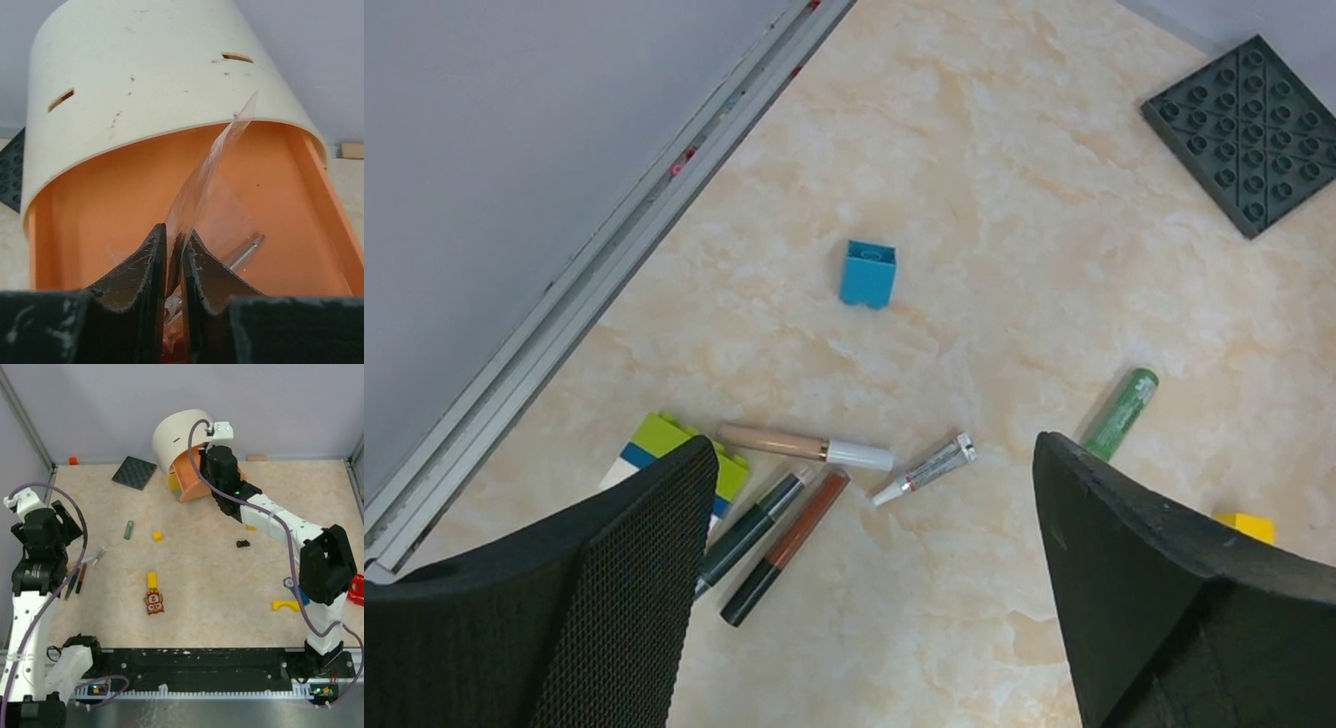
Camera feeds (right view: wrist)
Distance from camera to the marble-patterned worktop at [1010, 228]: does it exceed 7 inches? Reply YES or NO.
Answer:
YES
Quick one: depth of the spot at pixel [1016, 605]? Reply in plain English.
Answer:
15.1 inches, roughly.
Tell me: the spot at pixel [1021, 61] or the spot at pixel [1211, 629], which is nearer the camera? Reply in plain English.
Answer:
Closer: the spot at pixel [1211, 629]
